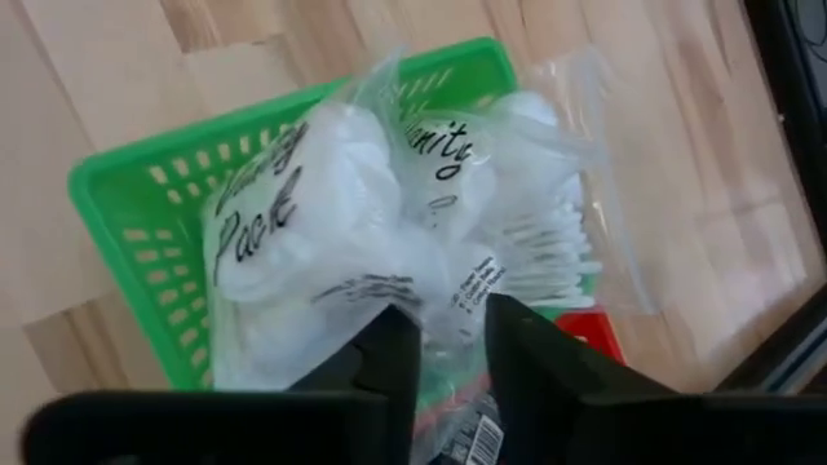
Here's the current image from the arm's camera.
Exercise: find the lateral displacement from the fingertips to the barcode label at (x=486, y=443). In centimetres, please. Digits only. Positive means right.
2.1
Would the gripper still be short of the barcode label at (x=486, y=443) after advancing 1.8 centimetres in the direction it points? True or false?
True
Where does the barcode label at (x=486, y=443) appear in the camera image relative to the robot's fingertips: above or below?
Below
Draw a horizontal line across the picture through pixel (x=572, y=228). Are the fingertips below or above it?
Below
